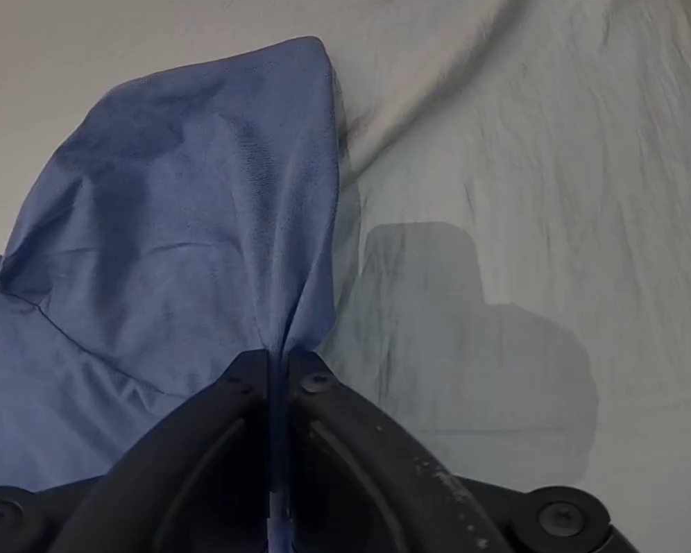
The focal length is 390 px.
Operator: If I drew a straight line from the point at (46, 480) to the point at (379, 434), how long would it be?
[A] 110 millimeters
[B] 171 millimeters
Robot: [B] 171 millimeters
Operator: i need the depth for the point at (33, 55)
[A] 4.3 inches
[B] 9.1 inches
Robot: [B] 9.1 inches
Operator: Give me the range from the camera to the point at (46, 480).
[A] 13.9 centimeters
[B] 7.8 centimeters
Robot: [A] 13.9 centimeters
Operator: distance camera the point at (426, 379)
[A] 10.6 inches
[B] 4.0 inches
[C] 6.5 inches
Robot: [C] 6.5 inches
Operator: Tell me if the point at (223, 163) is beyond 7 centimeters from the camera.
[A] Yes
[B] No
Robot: [A] Yes
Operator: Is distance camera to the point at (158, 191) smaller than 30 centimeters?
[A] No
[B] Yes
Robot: [B] Yes
